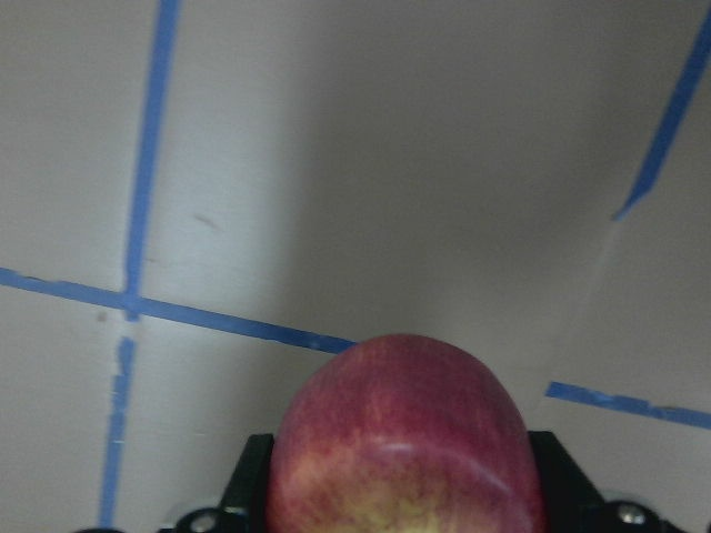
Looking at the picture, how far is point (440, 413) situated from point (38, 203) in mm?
245

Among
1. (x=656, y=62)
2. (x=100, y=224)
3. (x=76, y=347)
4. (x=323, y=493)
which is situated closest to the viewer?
(x=323, y=493)

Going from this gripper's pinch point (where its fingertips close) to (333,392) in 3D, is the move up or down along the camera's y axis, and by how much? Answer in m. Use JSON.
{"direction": "up", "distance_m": 0.024}

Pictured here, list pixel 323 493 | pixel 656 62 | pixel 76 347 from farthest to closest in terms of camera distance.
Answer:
pixel 76 347 → pixel 656 62 → pixel 323 493

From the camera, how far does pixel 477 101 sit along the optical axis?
0.246 metres

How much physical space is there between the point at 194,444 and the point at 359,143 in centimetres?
20.3

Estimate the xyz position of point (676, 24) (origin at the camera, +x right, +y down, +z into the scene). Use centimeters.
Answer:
(14.4, -11.1, 23.3)

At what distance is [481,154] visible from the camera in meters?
0.254

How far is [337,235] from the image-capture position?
0.268 m

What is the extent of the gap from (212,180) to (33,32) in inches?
4.18

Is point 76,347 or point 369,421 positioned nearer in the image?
point 369,421

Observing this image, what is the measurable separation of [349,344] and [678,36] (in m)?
0.219

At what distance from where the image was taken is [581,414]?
29.5 cm

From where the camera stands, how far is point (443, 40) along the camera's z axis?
239 mm

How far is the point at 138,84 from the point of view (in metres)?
0.249

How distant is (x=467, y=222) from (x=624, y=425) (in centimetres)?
15.4

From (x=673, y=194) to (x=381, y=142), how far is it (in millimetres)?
148

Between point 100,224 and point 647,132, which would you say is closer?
point 647,132

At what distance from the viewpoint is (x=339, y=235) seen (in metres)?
0.268

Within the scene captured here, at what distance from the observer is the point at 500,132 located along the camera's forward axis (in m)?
0.250

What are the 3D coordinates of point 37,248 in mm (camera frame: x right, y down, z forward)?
(-172, -11, 275)

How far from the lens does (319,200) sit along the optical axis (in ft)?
0.863

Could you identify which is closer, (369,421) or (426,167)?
(369,421)

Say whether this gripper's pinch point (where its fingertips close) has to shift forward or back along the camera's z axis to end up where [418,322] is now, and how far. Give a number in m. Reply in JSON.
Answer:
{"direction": "forward", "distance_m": 0.121}

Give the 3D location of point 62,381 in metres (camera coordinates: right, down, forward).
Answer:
(-0.172, 0.066, 0.300)

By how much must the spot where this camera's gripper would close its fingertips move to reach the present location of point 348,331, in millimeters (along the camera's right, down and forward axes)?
(-18, -23, 124)

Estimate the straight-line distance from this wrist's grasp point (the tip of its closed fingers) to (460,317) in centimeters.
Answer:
13.0
